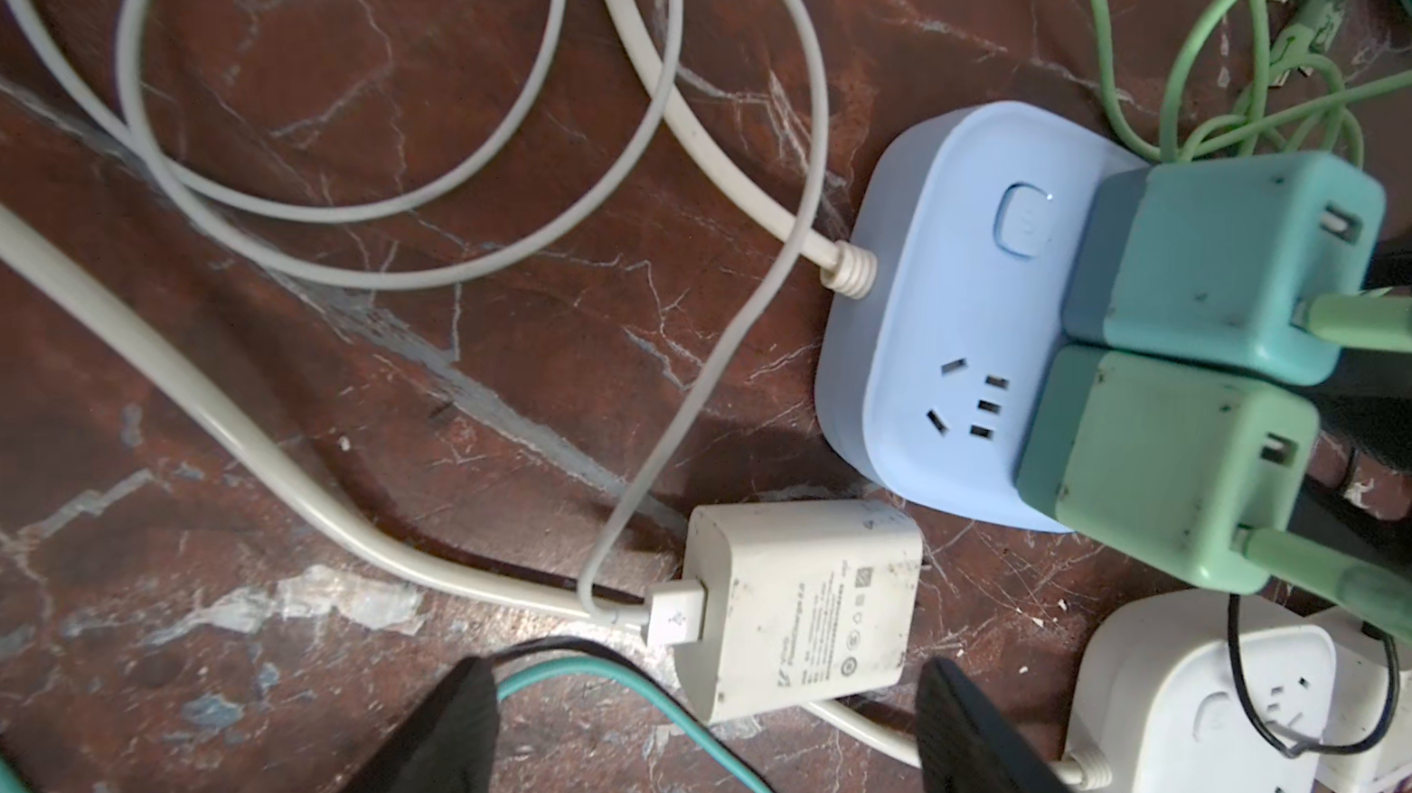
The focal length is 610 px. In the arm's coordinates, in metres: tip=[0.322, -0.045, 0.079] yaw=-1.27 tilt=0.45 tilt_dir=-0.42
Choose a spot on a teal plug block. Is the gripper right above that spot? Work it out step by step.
Teal plug block: pixel (1220, 242)
Spot straight below the gripper: (616, 513)
Gap right in the image ≈ 0.114 m
Gap up in the image ≈ 0.067 m
Image right, in the arm's axes = (cos(yaw), sin(yaw)) = (cos(-1.27), sin(-1.27)) = (0.296, -0.955)
Image up, in the arm's axes = (-sin(yaw), cos(yaw)) = (0.955, 0.296)
Move = gap right × image right + gap up × image up = 0.114 × (0.296, -0.955) + 0.067 × (0.955, 0.296) = (0.098, -0.089) m
Target = tip + move = (0.322, -0.045) + (0.098, -0.089) = (0.420, -0.134) m
Length of the move = √(0.098² + (-0.089)²) = 0.132 m
Lined up (within 0.02 m)? 0.132 ≥ 0.02, so no
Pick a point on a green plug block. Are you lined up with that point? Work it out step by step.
Green plug block: pixel (1166, 452)
Spot straight below the gripper: (616, 513)
Gap right in the image ≈ 0.105 m
Gap up in the image ≈ 0.026 m
Image right, in the arm's axes = (cos(yaw), sin(yaw)) = (cos(-1.27), sin(-1.27)) = (0.296, -0.955)
Image up, in the arm's axes = (-sin(yaw), cos(yaw)) = (0.955, 0.296)
Move = gap right × image right + gap up × image up = 0.105 × (0.296, -0.955) + 0.026 × (0.955, 0.296) = (0.056, -0.093) m
Target = tip + move = (0.322, -0.045) + (0.056, -0.093) = (0.378, -0.138) m
Length of the move = √(0.056² + (-0.093)²) = 0.109 m
Lined up (within 0.02 m)? 0.109 ≥ 0.02, so no
